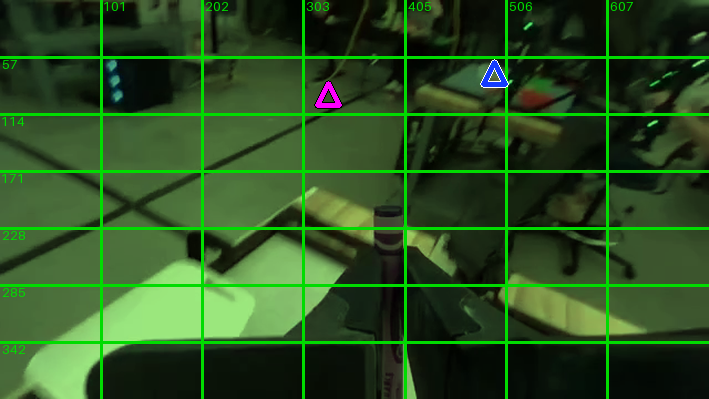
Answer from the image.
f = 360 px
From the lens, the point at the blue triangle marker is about 2.09 m away.
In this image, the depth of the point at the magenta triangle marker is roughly 4.14 m.
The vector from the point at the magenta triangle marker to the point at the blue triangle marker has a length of 2.39 m.
